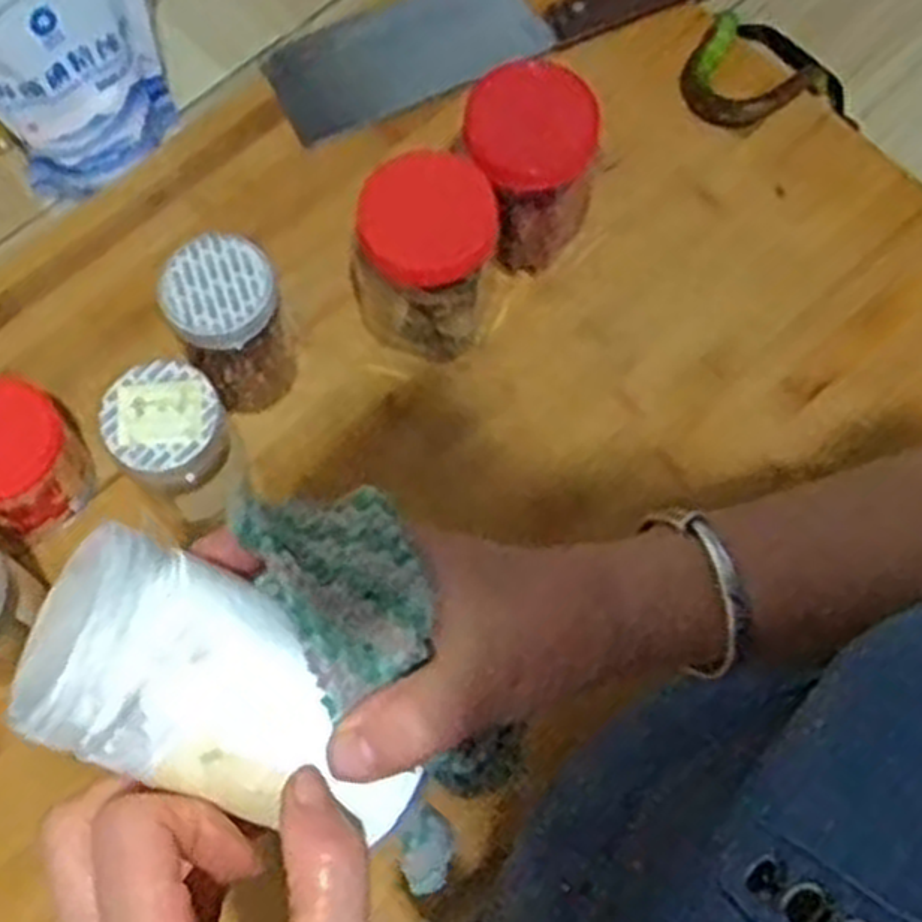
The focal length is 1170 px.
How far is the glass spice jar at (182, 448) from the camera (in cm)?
60.1
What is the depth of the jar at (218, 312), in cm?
62.4
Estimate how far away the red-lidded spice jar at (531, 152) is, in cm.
63.7
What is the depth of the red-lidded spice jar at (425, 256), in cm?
62.7
